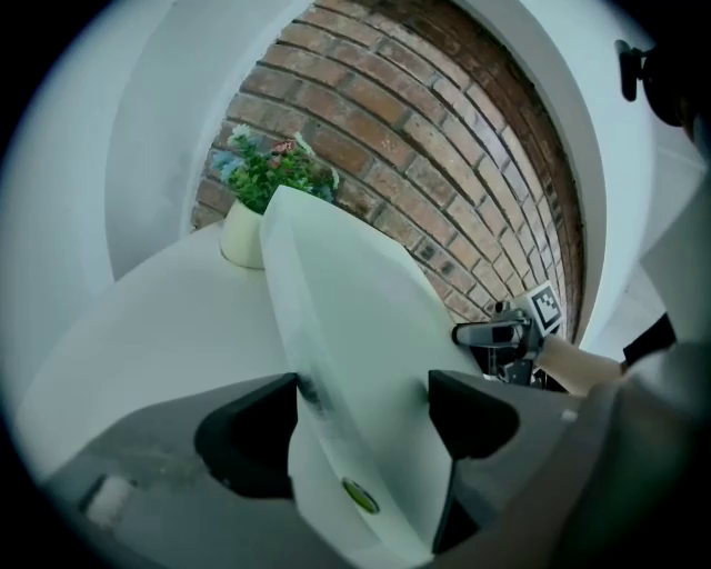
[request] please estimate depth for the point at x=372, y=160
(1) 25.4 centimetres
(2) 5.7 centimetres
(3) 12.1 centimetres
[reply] (1) 25.4 centimetres
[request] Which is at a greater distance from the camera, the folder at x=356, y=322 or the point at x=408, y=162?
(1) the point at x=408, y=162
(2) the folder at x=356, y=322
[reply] (1) the point at x=408, y=162
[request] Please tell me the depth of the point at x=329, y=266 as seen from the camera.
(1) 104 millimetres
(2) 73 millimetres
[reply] (1) 104 millimetres
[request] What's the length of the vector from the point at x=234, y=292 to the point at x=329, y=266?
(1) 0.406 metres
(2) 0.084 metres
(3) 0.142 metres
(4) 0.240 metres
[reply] (3) 0.142 metres
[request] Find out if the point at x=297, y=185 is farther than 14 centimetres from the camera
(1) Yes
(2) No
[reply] (1) Yes
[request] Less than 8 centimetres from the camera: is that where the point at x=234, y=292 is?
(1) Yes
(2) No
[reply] (2) No
